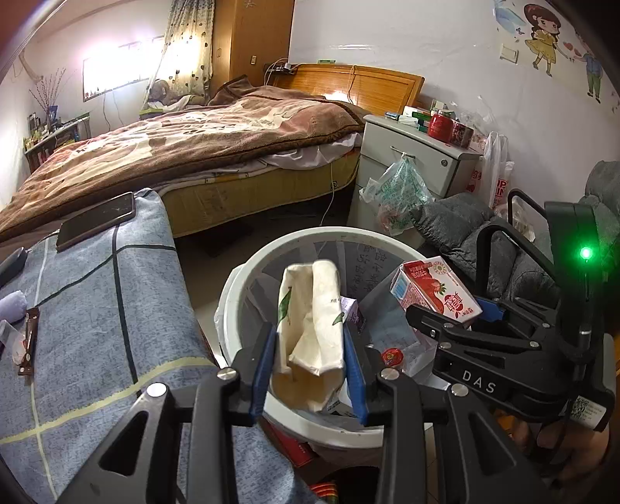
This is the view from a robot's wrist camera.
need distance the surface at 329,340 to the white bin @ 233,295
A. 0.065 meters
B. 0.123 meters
B. 0.123 meters
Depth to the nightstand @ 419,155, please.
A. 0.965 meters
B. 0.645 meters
B. 0.645 meters
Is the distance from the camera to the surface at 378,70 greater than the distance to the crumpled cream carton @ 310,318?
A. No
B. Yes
B. Yes
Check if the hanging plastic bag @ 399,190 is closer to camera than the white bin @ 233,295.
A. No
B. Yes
A. No
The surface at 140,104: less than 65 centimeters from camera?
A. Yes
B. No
B. No
